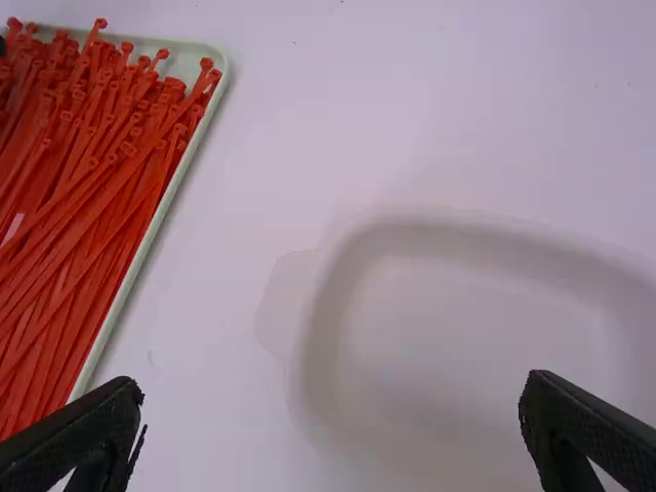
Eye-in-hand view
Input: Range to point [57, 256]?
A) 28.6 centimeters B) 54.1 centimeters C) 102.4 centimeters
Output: A)
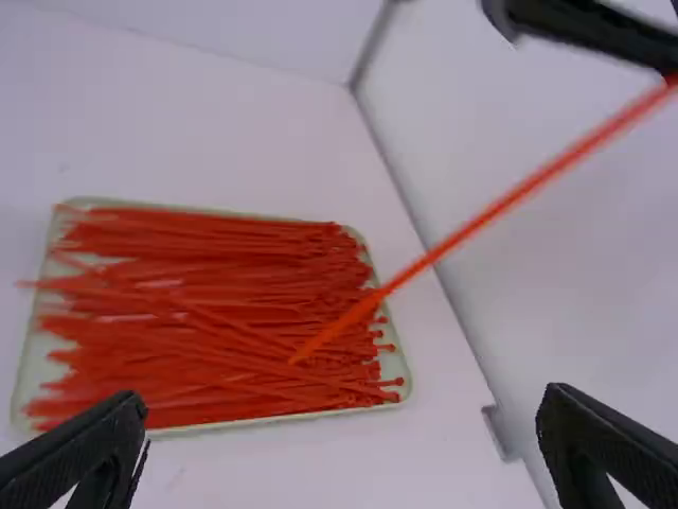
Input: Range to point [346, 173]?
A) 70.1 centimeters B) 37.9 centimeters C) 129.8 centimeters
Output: A)
